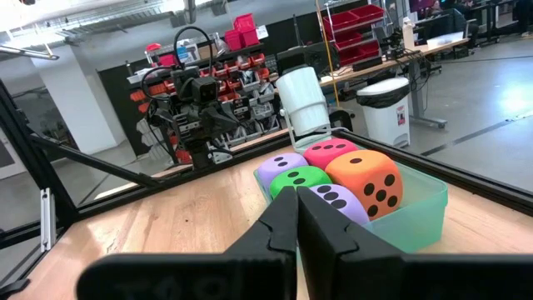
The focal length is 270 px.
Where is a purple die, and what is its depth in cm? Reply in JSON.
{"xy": [334, 192], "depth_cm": 28.1}
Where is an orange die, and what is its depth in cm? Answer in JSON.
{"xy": [363, 170], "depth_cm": 34.4}
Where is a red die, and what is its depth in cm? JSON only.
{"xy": [326, 150], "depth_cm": 44.0}
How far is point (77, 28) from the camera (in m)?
4.04
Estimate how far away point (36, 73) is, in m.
4.35
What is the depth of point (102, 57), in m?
4.38
